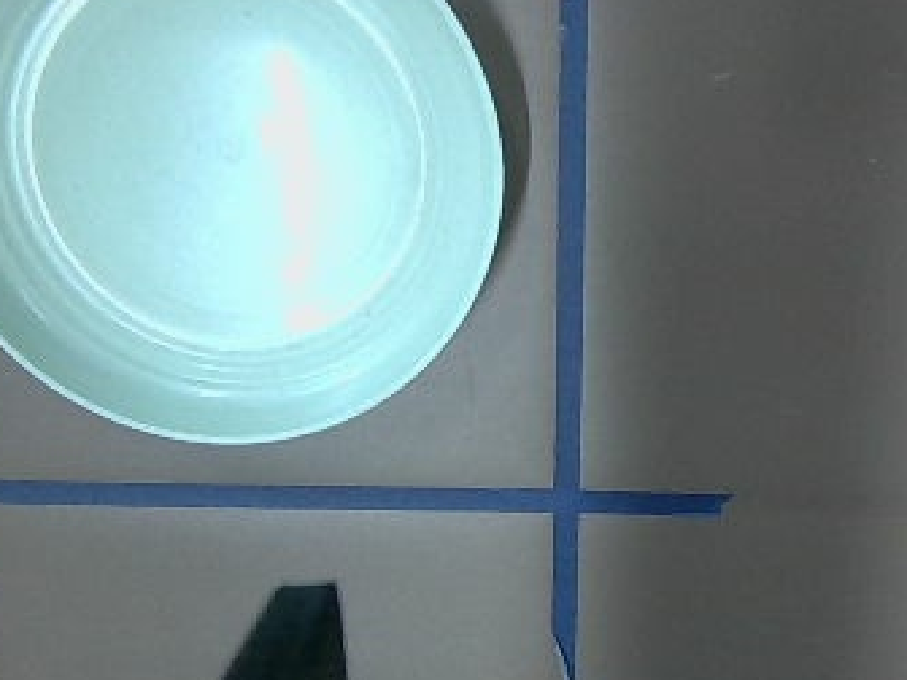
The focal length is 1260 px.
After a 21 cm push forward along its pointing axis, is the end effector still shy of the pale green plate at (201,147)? Yes.
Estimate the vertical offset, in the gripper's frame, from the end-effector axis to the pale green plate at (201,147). 3.5 cm up.
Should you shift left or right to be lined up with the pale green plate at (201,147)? Left.
